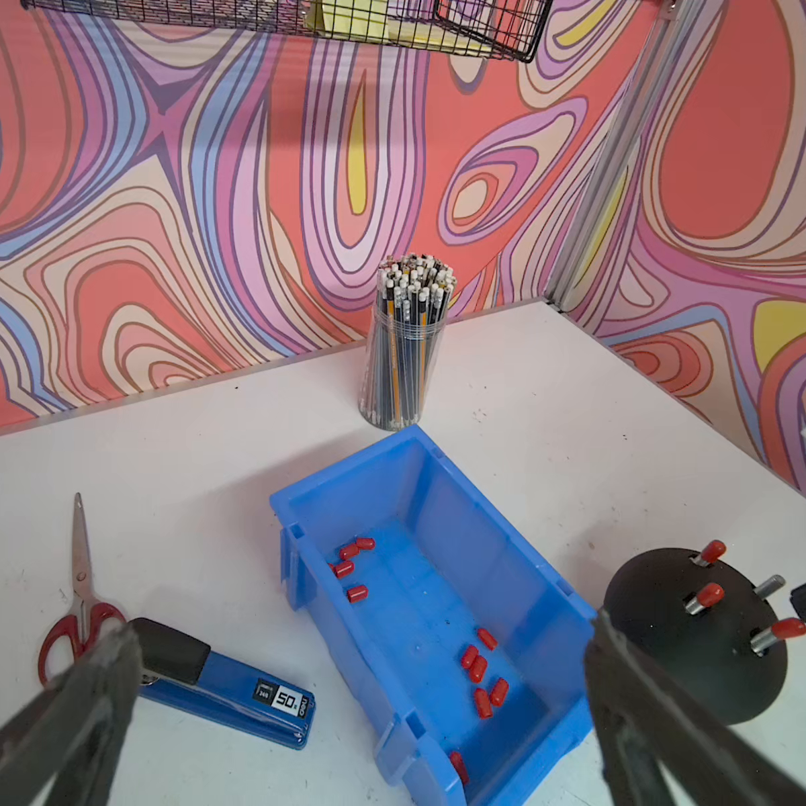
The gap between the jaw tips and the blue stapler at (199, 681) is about 11.0 in.
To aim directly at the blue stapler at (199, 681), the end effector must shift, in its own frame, down.
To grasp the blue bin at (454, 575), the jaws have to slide right.
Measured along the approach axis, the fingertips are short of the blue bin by 9.7 in.
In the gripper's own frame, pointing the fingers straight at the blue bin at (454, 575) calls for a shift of 3.7 in to the right and 9.6 in down.
